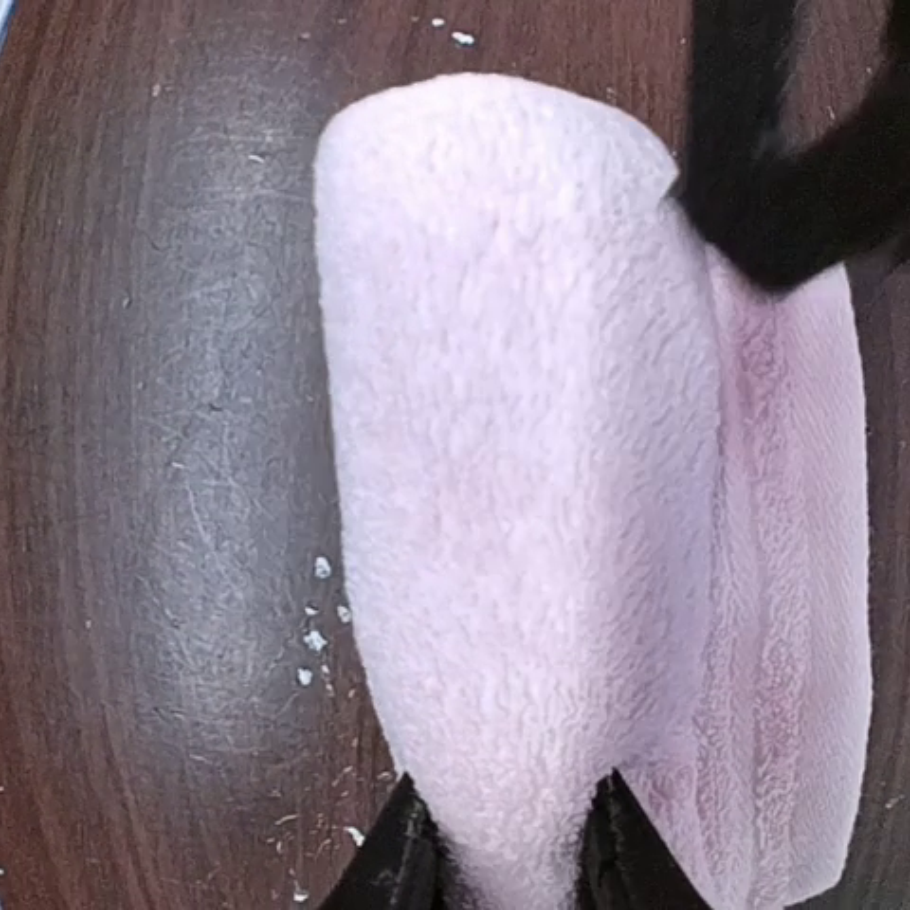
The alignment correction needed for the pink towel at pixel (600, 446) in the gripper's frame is 1.0 centimetres right and 5.8 centimetres up.
